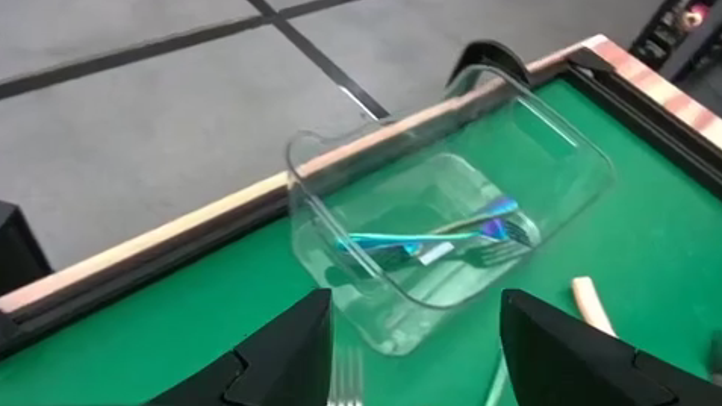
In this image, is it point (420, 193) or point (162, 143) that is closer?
point (420, 193)

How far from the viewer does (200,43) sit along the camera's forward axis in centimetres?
193.7

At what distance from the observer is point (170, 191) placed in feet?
4.845

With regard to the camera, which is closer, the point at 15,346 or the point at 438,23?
the point at 15,346

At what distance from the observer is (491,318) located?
419 millimetres

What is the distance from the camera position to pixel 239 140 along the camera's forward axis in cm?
166.2

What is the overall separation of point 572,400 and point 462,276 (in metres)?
0.376

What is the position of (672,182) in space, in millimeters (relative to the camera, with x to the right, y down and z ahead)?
(387, -25, 596)

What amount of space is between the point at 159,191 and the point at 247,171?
26.9 cm

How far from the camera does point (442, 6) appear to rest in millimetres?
2526

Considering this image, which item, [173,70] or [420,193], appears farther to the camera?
[173,70]

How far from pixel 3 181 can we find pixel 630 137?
154.7 cm

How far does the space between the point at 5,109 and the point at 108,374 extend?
1580 millimetres

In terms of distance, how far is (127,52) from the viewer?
1.818 meters

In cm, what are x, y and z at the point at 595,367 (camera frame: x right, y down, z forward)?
(3.3, 2.3, 6.8)

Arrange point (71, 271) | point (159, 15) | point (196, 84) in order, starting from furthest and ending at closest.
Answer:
point (159, 15) > point (196, 84) > point (71, 271)

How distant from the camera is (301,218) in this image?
0.368 m

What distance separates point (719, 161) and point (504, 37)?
2.028m

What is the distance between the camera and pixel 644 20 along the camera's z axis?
296.1cm

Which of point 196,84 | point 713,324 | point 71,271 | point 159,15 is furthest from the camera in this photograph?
point 159,15

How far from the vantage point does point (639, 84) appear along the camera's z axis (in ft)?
2.381

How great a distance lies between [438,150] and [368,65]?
162.2cm

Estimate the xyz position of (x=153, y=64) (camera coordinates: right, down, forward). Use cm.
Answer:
(-74.9, -49.9, 180.7)
